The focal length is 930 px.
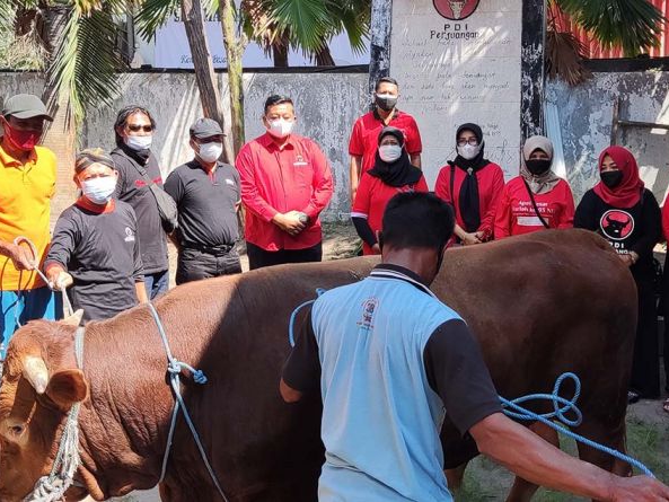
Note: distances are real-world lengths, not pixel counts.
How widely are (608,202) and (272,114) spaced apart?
243cm

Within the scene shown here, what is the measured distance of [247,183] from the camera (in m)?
6.37

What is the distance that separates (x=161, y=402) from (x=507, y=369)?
1.44 meters

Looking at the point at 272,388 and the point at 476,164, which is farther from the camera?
the point at 476,164

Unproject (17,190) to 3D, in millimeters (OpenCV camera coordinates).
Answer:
(-1736, -334, 5080)

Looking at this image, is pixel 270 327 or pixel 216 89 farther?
pixel 216 89

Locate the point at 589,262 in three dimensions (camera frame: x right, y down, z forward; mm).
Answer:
(1178, 52, 4334)

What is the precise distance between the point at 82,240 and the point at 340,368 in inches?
108

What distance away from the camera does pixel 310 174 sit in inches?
256

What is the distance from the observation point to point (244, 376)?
140 inches

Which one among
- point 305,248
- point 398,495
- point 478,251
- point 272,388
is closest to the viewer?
point 398,495

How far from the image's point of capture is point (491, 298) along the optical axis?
3969mm

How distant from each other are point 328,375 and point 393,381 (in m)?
0.23

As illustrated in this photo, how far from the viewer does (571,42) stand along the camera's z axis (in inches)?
461

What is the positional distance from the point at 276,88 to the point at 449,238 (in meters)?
10.8

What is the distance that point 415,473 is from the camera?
2.56m

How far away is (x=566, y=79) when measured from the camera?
11701 mm

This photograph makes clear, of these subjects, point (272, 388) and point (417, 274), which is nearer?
point (417, 274)

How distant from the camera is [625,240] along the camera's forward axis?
6537 millimetres

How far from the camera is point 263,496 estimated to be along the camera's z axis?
12.1ft

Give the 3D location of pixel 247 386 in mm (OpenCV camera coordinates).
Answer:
(-330, 514, 3536)

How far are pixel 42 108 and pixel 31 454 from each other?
222 centimetres

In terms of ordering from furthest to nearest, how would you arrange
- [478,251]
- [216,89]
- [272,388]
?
1. [216,89]
2. [478,251]
3. [272,388]
